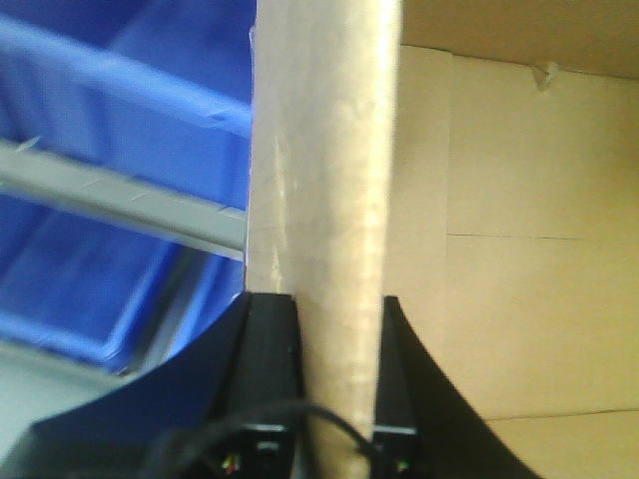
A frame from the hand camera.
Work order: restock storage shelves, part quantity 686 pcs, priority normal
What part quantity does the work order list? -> 686 pcs
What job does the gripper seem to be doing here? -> Holding or picking up an item
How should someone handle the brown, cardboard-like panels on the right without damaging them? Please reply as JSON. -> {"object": "brown cardboard-like panels", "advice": ["press gently to avoid dents", "avoid pulling at the seams", "keep dry"]}
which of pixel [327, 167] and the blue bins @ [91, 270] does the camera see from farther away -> The blue bins @ [91, 270], I'd say.
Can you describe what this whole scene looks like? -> A tall, pale beige object stands upright right in front of the camera, with dark gripper parts at the bottom of the view. To the right are brown, cardboard-like panels with visible seams. On the left, blue plastic bins sit on grey shelving, somewhat blurred.
